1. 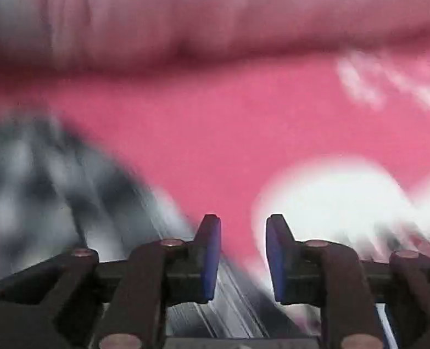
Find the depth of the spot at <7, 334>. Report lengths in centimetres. 6.0 cm
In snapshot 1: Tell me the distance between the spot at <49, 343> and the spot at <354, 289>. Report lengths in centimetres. 5.9 cm
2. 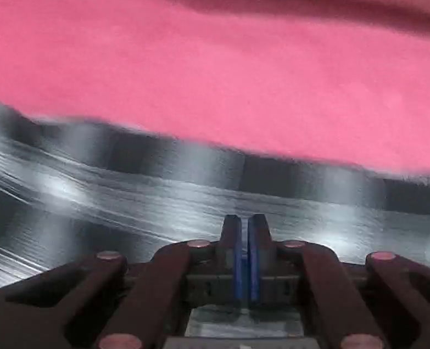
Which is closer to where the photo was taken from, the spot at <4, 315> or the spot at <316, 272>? The spot at <4, 315>
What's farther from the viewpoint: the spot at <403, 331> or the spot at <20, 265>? The spot at <20, 265>
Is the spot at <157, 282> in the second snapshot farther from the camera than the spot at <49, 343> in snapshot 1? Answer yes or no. Yes
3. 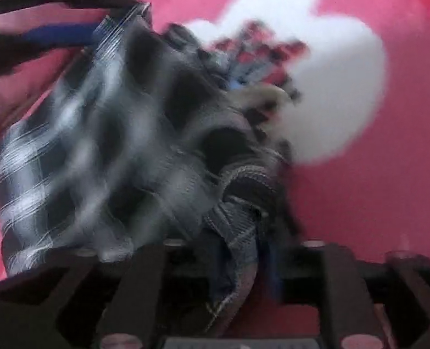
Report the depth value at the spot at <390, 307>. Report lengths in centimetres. 8.2 cm
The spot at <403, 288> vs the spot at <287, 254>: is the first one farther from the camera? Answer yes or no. No
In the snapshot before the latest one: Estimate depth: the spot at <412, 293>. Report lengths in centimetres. 7.3 cm
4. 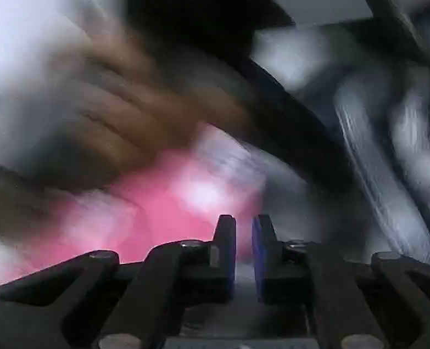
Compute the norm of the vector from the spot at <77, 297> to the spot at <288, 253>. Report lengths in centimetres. 5.0 cm
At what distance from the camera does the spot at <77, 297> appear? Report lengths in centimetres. 7.3 cm
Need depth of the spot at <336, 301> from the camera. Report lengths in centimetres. 7.1 cm
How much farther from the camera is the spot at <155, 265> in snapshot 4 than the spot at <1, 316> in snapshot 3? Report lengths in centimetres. 2.2 cm
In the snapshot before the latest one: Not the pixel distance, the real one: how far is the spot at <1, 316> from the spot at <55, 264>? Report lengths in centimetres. 2.3 cm
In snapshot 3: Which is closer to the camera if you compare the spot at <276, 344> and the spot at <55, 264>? The spot at <276, 344>
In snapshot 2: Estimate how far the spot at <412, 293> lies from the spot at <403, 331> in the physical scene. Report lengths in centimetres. 0.9 cm
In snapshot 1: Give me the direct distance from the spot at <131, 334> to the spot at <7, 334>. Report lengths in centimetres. 2.2 cm
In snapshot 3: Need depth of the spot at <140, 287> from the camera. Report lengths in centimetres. 7.9 cm
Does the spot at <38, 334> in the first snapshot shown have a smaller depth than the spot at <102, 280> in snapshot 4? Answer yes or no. Yes
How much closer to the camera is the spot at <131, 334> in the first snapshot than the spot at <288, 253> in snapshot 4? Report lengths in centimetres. 3.2 cm
